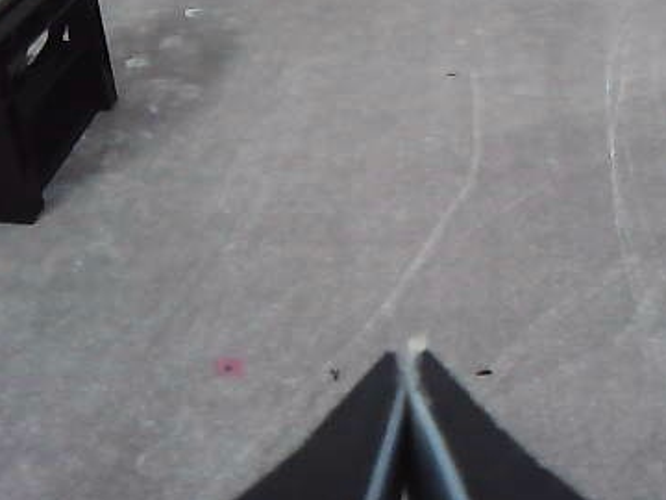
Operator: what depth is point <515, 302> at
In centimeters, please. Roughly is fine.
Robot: about 32 cm
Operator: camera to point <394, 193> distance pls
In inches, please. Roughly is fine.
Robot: about 15 in
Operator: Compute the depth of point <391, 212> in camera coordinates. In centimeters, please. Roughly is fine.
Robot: about 37 cm
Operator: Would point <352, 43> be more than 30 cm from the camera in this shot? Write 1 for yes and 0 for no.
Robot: 1
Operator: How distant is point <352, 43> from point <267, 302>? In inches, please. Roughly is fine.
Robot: about 10 in
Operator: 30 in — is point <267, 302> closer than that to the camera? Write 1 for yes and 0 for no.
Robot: 1
